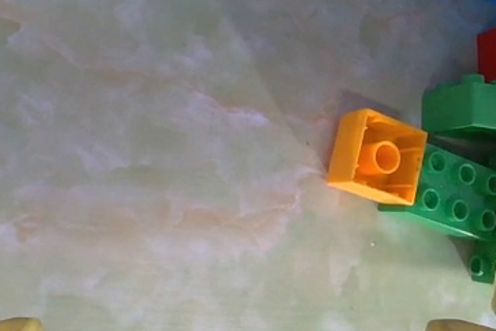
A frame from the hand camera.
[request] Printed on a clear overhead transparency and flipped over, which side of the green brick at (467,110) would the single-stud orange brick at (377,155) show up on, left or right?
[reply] right
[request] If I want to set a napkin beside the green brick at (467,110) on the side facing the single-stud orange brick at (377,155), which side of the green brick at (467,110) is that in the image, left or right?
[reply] left
